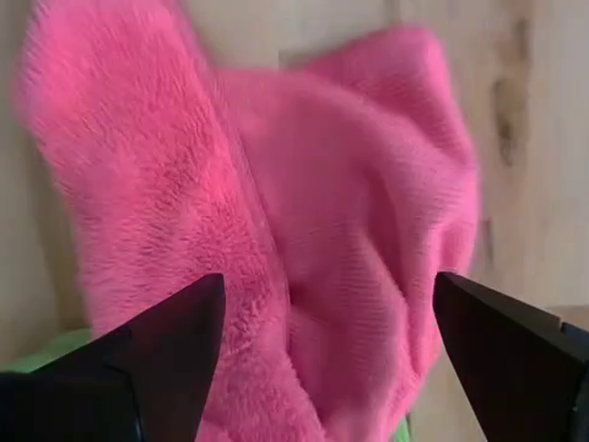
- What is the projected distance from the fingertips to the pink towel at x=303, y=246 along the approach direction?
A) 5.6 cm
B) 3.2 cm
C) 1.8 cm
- B
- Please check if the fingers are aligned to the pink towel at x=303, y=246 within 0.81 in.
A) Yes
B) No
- A
